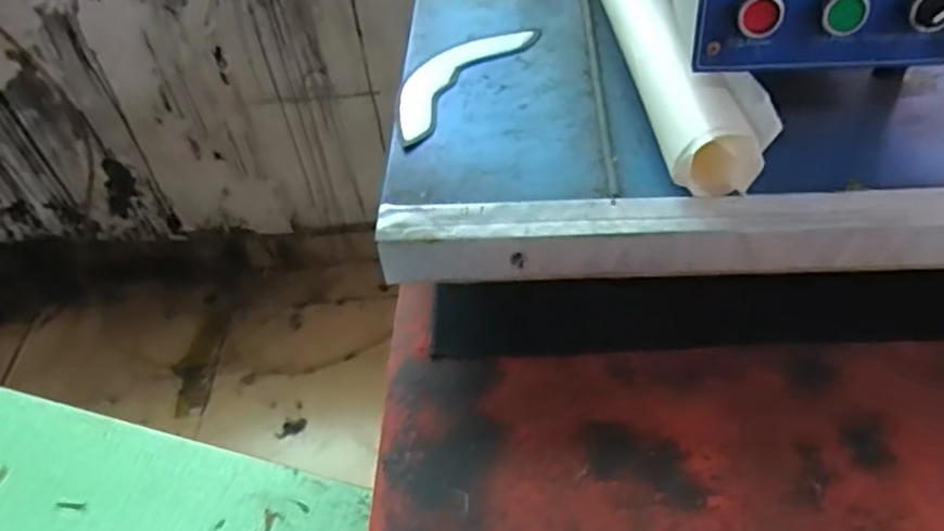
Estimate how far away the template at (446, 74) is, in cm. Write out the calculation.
Edges: (402, 146), (533, 29)
Real size: about 16.3 cm
Size in pixels = sqrt((533 - 402)^2 + (146 - 29)^2) = 176 px
Focal length: about 710 px
Distance from the camera = focal length * real size / size in pixels = 710 * 16.3 / 176 = 65.8 cm
